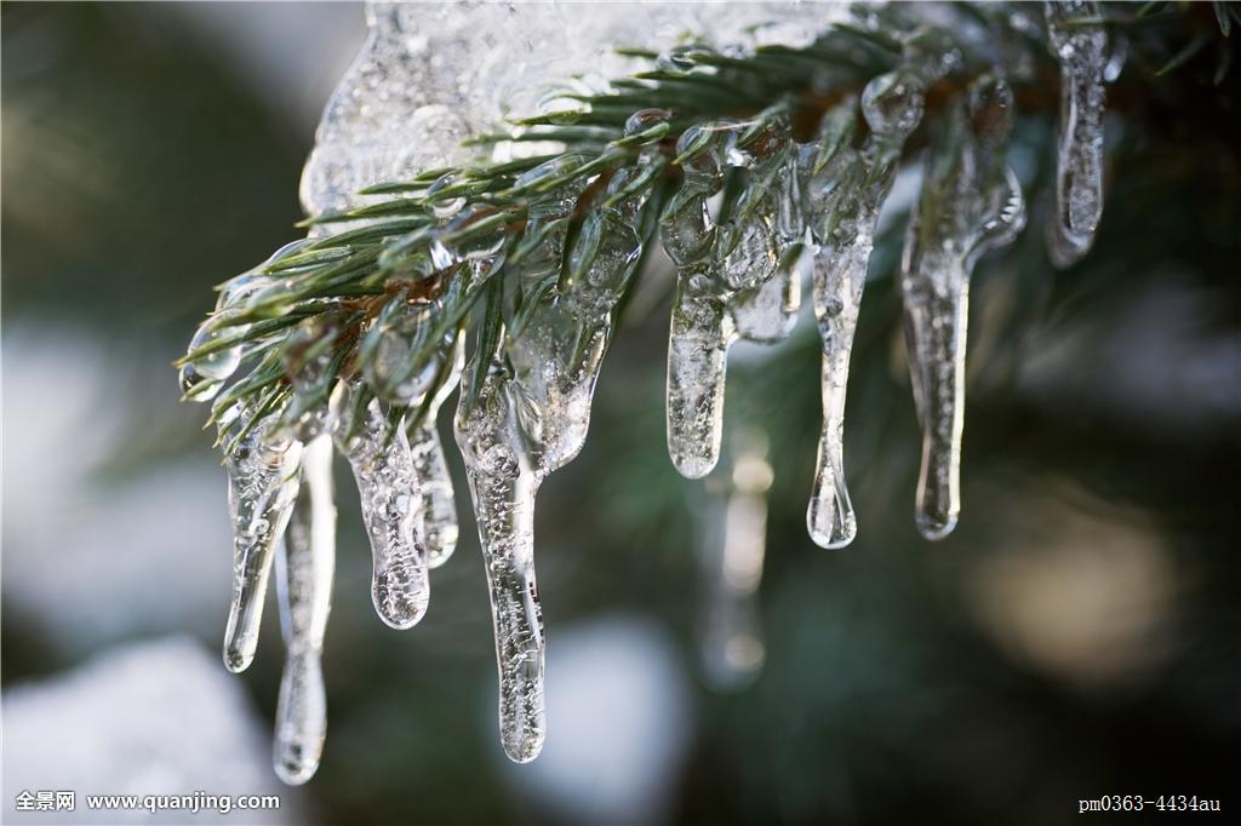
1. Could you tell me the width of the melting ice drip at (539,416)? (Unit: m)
roughly 0.016 m
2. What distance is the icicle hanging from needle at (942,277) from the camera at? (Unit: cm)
Roughly 19.1 cm.
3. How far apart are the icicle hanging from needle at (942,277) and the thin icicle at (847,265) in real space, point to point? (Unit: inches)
That's roughly 0.7 in.
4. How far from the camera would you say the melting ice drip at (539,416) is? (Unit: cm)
It's about 17.1 cm away.
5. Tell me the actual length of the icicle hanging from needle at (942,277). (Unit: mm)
Around 64 mm long.
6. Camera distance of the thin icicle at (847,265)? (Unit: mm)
Approximately 180 mm.
